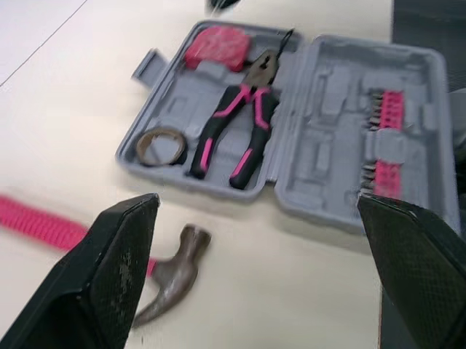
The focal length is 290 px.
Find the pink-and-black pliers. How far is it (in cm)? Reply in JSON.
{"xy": [255, 90], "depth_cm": 26.6}
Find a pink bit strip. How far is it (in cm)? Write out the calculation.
Position in the image: (49, 228)
Endpoints: (34, 238), (45, 210)
Size in the image = √((45 − 34)² + (238 − 210)²) = 30 px
Physical size ≈ 2.2 cm
Distance from the camera = focal length × physical size ÷ size in the image = 290 × 2.2 ÷ 30 = 21.3 cm
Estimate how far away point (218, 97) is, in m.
0.267
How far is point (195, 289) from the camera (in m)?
0.188
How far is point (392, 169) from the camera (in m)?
0.210
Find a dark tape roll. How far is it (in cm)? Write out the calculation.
Position in the image: (144, 141)
Endpoints: (135, 148), (186, 144)
Size in the image = √((186 − 135)² + (148 − 144)²) = 51 px
Physical size ≈ 4.1 cm
Distance from the camera = focal length × physical size ÷ size in the image = 290 × 4.1 ÷ 51 = 23.3 cm
